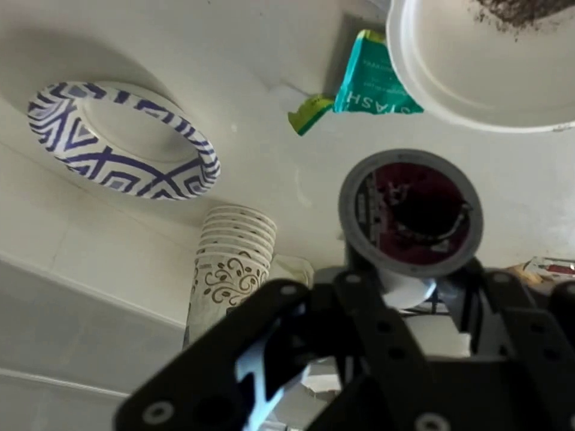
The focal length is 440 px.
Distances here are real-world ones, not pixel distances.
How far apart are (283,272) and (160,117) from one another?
0.335m

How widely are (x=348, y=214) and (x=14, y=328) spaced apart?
0.452 metres

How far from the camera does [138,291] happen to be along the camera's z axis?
58.1 centimetres

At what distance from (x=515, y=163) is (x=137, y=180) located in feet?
1.140

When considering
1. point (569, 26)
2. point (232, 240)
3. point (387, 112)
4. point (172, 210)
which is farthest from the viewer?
point (172, 210)

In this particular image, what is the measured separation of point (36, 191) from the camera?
1.615 ft

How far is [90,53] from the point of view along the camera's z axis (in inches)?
13.22

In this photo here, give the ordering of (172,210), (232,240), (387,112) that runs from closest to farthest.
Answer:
(387,112) → (232,240) → (172,210)

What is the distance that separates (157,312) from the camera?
60.1 cm

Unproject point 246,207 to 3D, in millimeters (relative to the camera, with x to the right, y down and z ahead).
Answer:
(-46, -9, 509)

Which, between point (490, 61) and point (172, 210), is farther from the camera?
point (172, 210)

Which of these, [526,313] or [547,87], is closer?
[526,313]

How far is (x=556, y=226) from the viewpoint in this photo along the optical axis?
1.426ft

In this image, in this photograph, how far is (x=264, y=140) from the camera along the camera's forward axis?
0.394 metres

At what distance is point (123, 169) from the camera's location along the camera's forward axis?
435 mm

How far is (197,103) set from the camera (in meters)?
0.365

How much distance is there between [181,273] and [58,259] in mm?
169

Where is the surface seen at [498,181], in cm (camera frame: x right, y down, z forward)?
(19.1, -3.1, 38.5)

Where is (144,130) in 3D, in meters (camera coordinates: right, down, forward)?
(-0.129, -0.077, 0.410)

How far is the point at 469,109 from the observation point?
0.252 meters

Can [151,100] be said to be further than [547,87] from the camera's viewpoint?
Yes

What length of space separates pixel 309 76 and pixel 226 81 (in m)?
0.065

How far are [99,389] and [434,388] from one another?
54.5 cm
